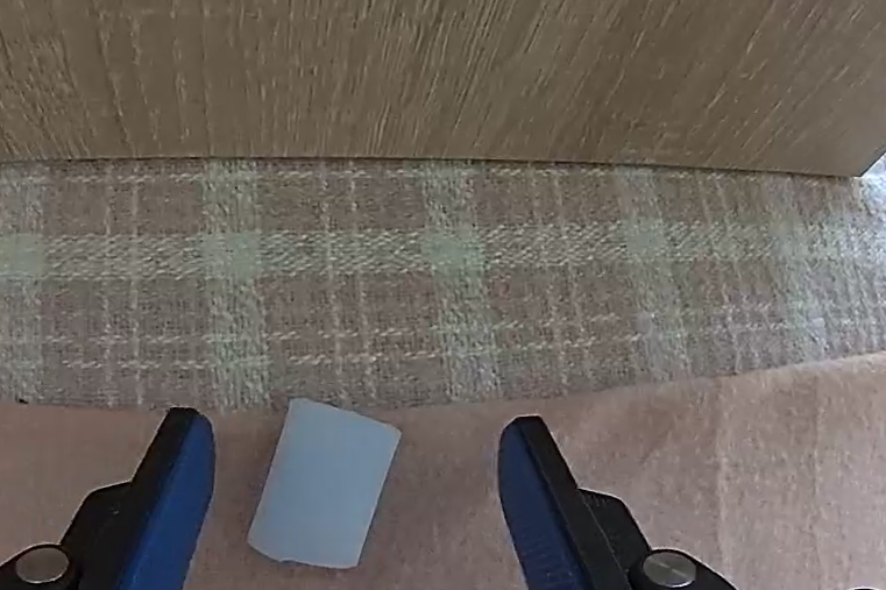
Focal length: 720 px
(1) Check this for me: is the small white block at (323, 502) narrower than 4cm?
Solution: yes
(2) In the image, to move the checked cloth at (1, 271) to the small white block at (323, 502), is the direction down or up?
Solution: down
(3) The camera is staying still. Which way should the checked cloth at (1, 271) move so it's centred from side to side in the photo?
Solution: right
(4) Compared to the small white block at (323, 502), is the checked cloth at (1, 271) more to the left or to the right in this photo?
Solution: left
